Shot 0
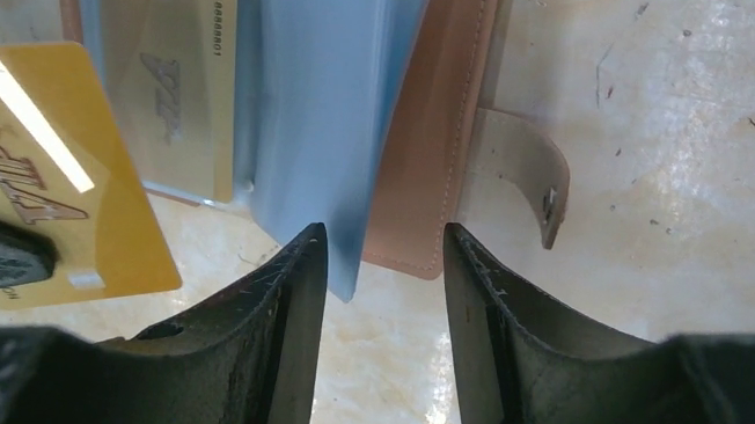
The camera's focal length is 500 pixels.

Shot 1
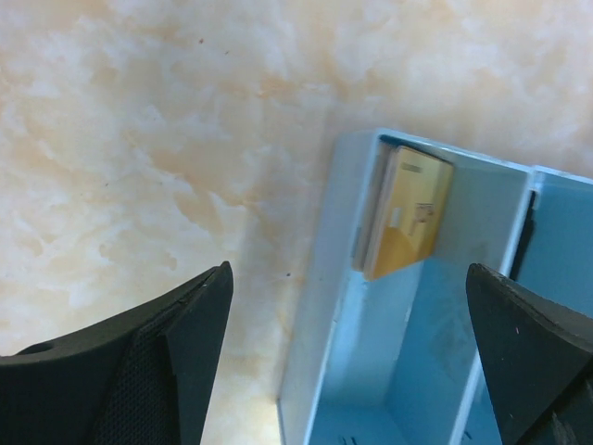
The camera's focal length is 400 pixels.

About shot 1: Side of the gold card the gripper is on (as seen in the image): left
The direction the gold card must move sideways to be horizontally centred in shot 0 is right.
